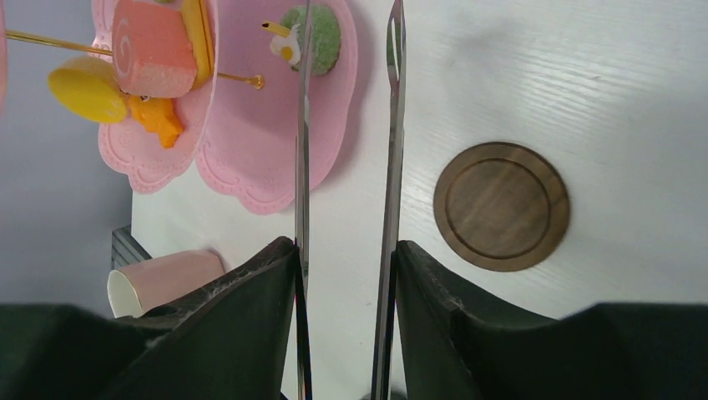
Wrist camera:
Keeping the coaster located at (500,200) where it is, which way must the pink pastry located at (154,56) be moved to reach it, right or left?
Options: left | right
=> right
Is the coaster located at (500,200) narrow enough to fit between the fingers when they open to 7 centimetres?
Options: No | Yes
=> No
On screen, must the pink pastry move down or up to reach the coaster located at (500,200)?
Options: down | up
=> down
